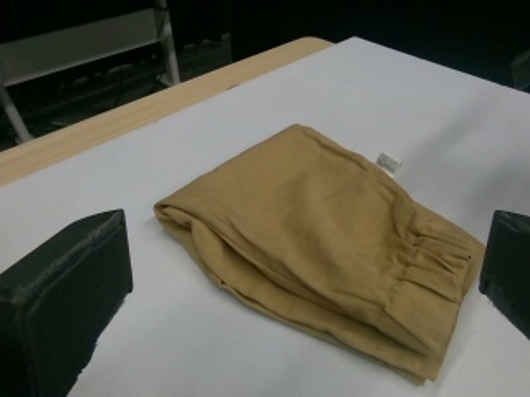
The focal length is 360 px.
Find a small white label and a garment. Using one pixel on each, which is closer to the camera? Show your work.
Small white label: pixel (388, 159), depth ≈ 31.6 cm
Garment: pixel (312, 240), depth ≈ 25.9 cm
Compare the depths: 25.9 < 31.6
Answer: garment
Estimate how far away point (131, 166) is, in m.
0.358
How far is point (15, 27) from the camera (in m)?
1.442
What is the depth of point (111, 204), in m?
0.319
